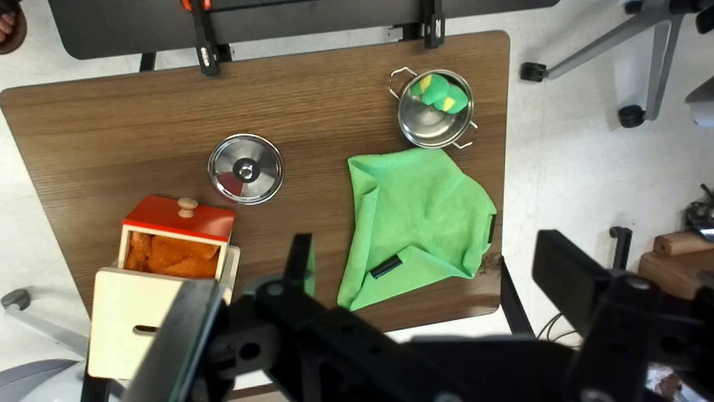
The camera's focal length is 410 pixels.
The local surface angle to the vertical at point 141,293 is 83°.
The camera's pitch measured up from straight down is 23°.
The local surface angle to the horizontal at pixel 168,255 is 40°.
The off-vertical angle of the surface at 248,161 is 76°.
